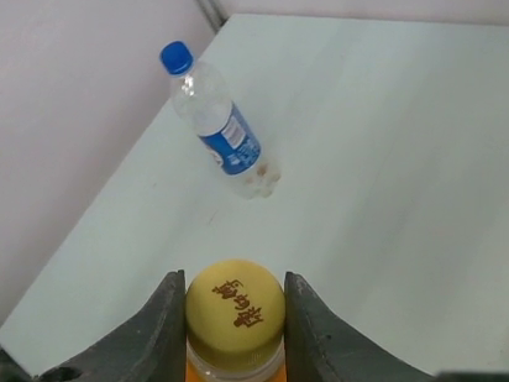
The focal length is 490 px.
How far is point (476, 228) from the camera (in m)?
0.503
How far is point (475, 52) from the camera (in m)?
0.618
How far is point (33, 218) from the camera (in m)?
0.803
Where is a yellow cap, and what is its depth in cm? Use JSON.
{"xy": [235, 297], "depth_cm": 13.3}
